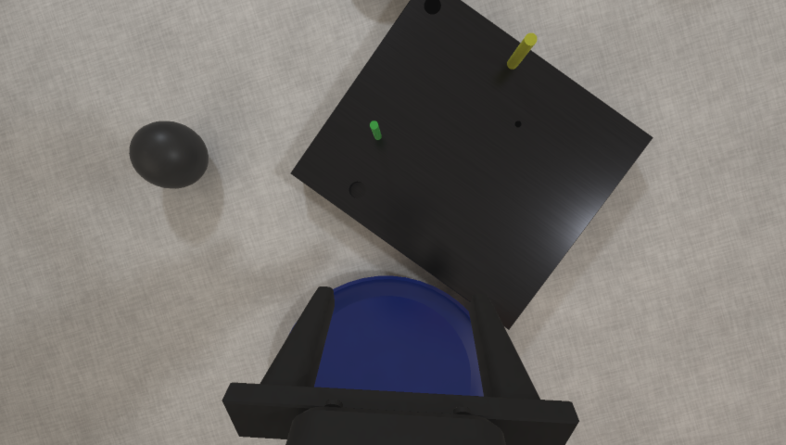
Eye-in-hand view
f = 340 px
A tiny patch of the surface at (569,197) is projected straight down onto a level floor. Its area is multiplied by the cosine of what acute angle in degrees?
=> 0°
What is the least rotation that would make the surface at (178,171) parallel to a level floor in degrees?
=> 56°
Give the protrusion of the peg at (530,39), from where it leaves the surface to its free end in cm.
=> 3 cm
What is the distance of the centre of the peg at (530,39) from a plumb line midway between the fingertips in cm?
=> 14 cm
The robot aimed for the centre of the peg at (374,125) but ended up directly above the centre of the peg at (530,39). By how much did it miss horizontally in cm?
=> 9 cm
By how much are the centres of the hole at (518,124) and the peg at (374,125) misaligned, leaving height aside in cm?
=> 9 cm
